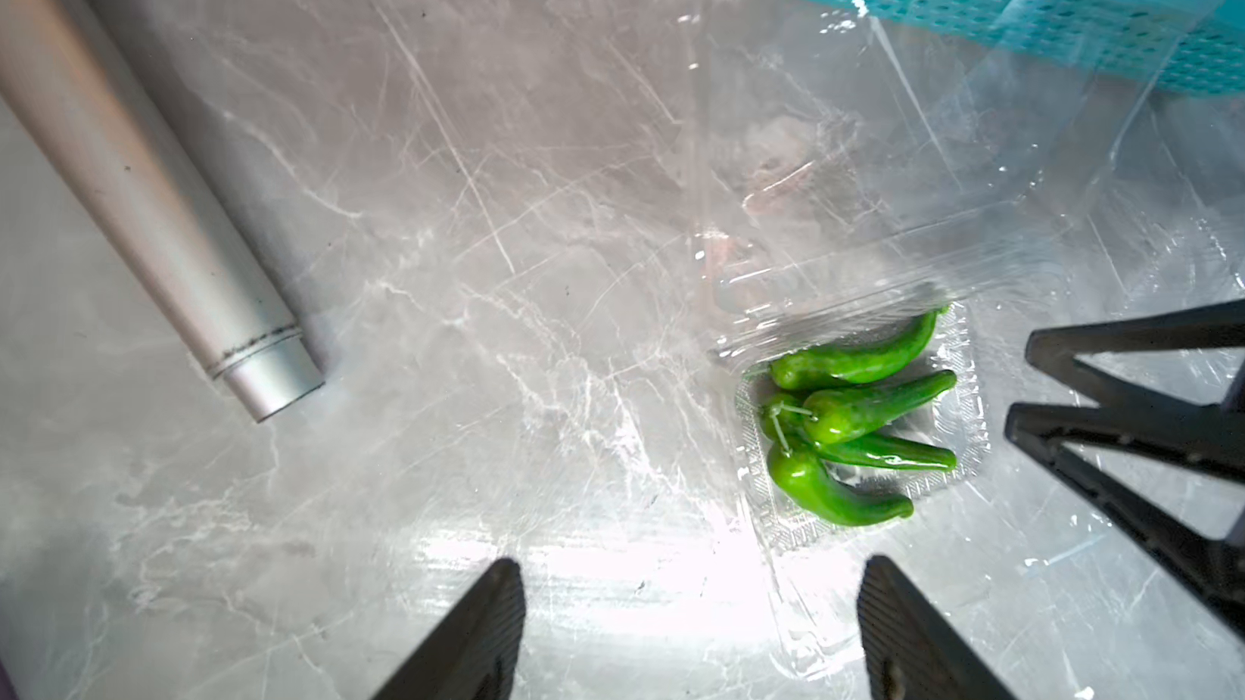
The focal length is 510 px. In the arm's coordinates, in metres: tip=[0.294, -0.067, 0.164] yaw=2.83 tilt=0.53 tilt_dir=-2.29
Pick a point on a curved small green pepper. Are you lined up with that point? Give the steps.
Curved small green pepper: pixel (845, 505)
Going straight down, the gripper lands at: (625, 416)
Gap right in the image ≈ 0.101 m
Gap up in the image ≈ -0.040 m
Image right, in the arm's axes = (cos(yaw), sin(yaw)) = (cos(2.83), sin(2.83)) = (-0.952, 0.307)
Image up, in the arm's axes = (-sin(yaw), cos(yaw)) = (-0.307, -0.952)
Move = gap right * image right + gap up * image up = 0.101 * (-0.952, 0.307) + (-0.040) * (-0.307, -0.952) = (-0.084, 0.069) m
Goal = tip + move = (0.294, -0.067) + (-0.084, 0.069) = (0.210, 0.002) m
Length of the move = sqrt((-0.084)^2 + 0.069^2) = 0.109 m
Lined up (within 0.02 m)? 0.109 >= 0.02, so no
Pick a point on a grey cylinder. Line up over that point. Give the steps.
Grey cylinder: pixel (159, 202)
Going straight down, the gripper lands at: (625, 416)
Gap right in the image ≈ -0.163 m
Gap up in the image ≈ 0.082 m
Image right, in the arm's axes = (cos(yaw), sin(yaw)) = (cos(2.83), sin(2.83)) = (-0.952, 0.307)
Image up, in the arm's axes = (-sin(yaw), cos(yaw)) = (-0.307, -0.952)
Move = gap right * image right + gap up * image up = -0.163 * (-0.952, 0.307) + 0.082 * (-0.307, -0.952) = (0.130, -0.128) m
Goal = tip + move = (0.294, -0.067) + (0.130, -0.128) = (0.424, -0.195) m
Length of the move = sqrt(0.130^2 + (-0.128)^2) = 0.182 m
Lined up before the move (within 0.02 m)? 0.182 >= 0.02, so no
